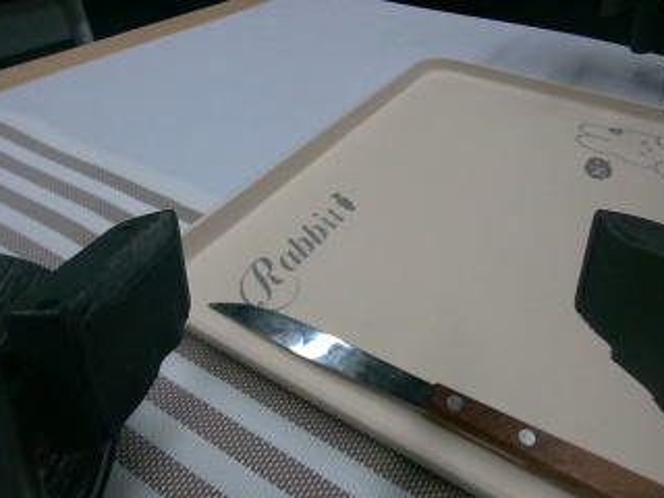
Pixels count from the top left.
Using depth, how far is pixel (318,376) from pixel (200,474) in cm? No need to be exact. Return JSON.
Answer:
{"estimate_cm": 6}
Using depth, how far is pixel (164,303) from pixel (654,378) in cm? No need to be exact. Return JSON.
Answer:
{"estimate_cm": 9}
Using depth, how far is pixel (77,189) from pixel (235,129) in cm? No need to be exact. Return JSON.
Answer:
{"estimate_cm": 12}
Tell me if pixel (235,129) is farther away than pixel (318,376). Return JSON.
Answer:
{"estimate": true}
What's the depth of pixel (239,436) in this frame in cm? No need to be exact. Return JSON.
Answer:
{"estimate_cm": 17}
